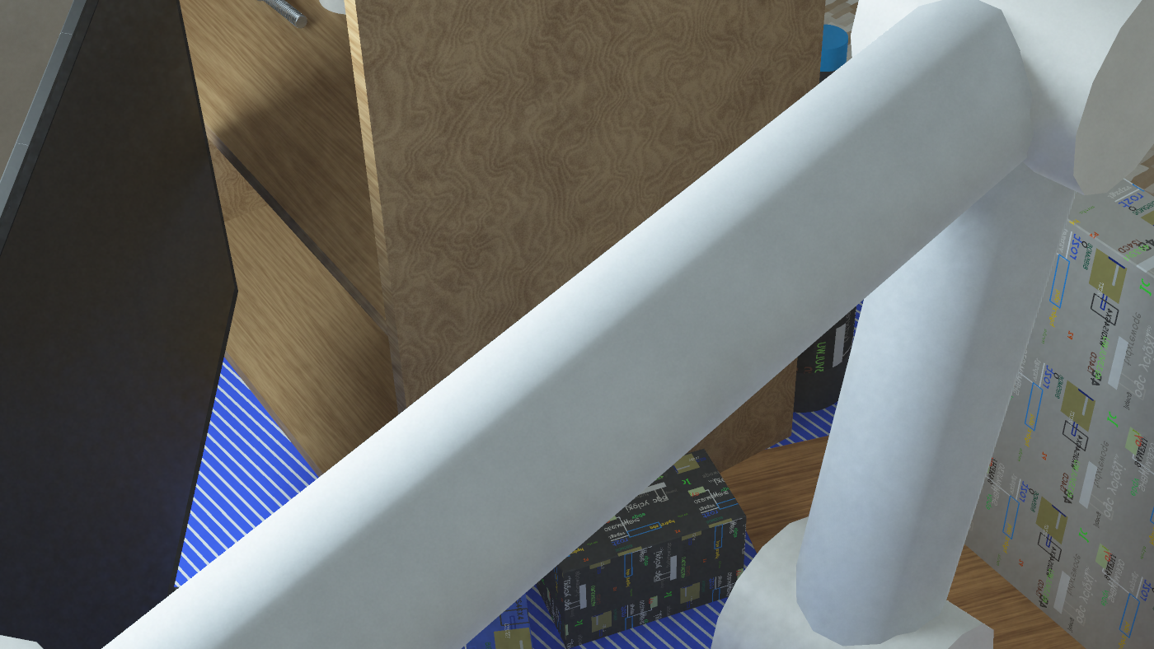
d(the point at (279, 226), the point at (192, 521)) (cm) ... 32.0
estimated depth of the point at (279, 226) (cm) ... 145.3
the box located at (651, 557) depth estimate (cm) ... 110.2
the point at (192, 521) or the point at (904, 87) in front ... point at (904, 87)
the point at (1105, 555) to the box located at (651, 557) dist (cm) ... 27.9
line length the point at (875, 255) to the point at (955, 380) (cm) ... 15.4
